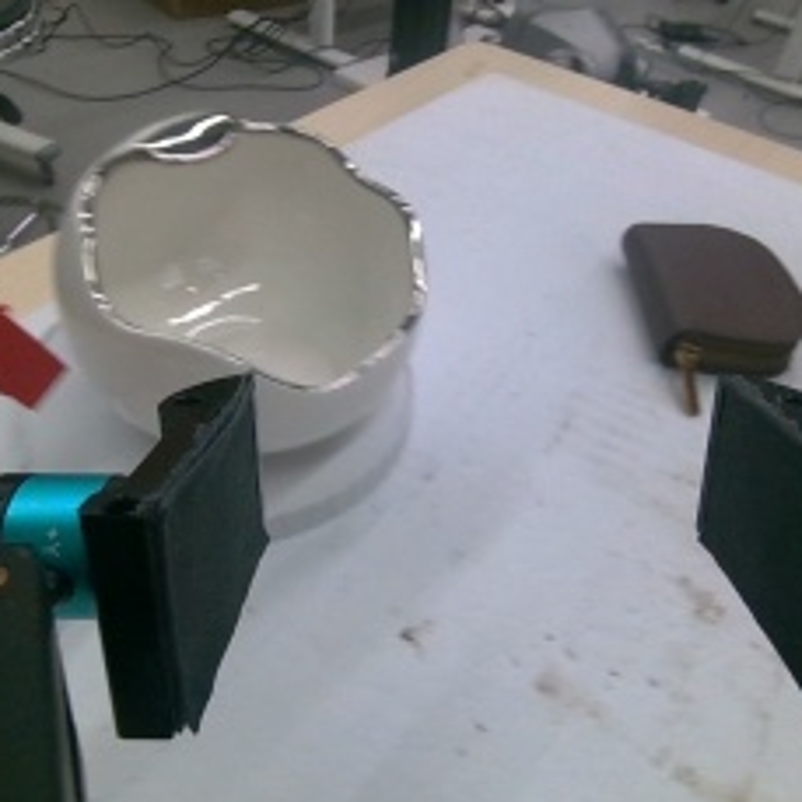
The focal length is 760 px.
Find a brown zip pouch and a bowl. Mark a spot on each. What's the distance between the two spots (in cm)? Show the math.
Brown zip pouch: pixel (730, 320), depth: about 38.5 cm
Bowl: pixel (239, 253), depth: about 33.0 cm
Difference in the image plane: about 23.6 cm
Depth difference = 38.5 - 33.0 = 5.5 cm
Straight-line distance = sqrt(difference in the image plane^2 + depth difference^2) = sqrt(23.6^2 + 5.5^2) = 24.2 cm
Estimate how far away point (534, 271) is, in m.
0.442
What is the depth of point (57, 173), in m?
1.614
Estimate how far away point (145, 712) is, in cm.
7.5
